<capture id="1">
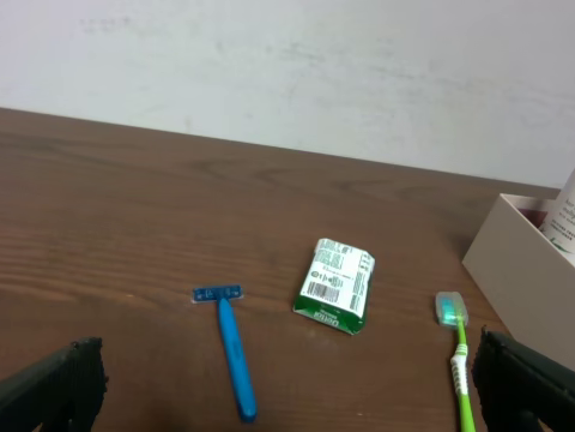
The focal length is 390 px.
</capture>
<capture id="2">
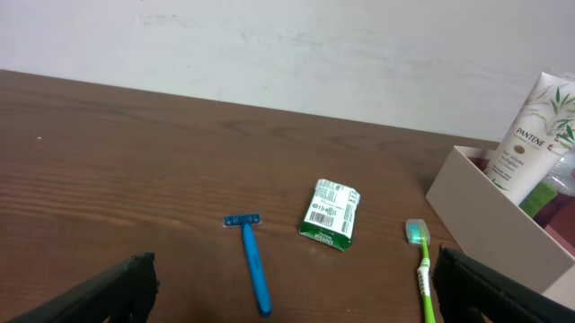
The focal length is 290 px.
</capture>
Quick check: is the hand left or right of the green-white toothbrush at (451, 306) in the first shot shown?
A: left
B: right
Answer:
A
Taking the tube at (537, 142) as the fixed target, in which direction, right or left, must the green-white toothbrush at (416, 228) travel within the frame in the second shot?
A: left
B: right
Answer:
B
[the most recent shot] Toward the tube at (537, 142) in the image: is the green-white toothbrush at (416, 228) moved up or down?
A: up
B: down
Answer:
A
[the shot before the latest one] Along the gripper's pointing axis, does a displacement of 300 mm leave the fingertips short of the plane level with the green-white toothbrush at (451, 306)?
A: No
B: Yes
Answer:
A
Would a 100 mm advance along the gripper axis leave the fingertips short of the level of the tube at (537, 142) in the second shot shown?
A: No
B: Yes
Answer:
B
